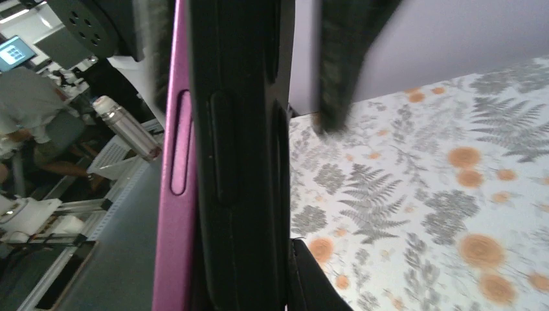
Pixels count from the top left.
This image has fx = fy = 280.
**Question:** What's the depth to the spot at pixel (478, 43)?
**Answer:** 20 inches.

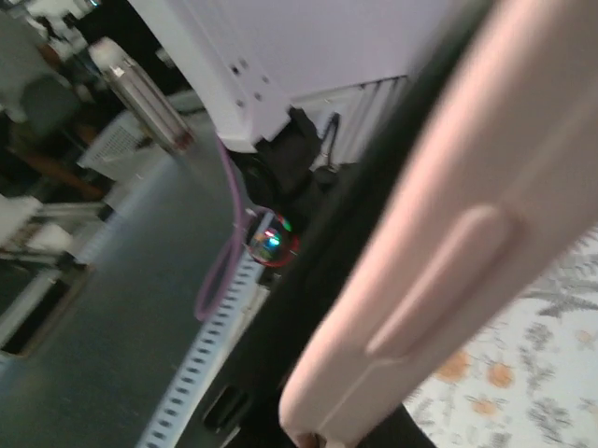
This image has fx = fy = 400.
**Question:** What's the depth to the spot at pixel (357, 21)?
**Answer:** 24 inches.

